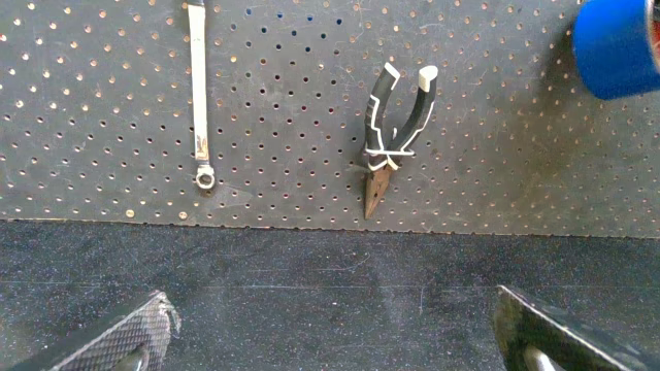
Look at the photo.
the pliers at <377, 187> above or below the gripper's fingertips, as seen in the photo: Above
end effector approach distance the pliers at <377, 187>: 9 inches
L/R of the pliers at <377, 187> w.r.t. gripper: Right
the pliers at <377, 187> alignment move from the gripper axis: 2 inches to the right and 3 inches down
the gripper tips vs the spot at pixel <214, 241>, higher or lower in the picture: Lower
